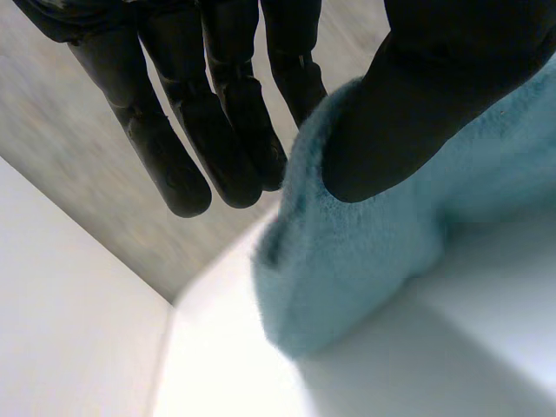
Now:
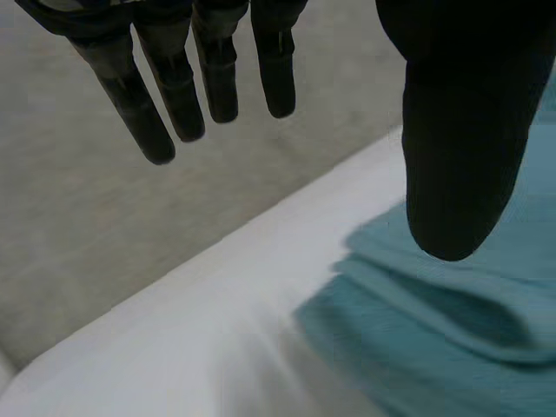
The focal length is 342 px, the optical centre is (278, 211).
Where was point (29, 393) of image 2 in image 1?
[196, 314]
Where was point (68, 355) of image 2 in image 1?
[214, 283]
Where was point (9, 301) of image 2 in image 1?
[151, 244]
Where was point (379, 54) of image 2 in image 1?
out of view
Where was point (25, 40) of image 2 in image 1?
out of view
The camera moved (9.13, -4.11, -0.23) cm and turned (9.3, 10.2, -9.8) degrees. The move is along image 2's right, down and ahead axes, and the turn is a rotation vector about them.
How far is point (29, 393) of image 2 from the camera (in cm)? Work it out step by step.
Same point in image 1: (196, 314)
Lens distortion: small
Without the rotation = (196, 314) rotated by (-9.3, -10.2, 9.8) degrees = (96, 364)
Shift in x = 96 - 29 = 67 px
Pixels from centre = 96 - 278 = -182 px
Depth = (focal length * move right - pixels from centre * move ahead) / shift = (342 * 9.13 - (-182) * (-0.23)) / 67 = (3122.46 - 41.86) / 67 = 3080.6 / 67 = 46.0 cm
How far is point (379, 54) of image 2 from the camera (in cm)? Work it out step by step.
Same point in image 1: out of view, so can't triangulate
Depth: about 73.8 cm
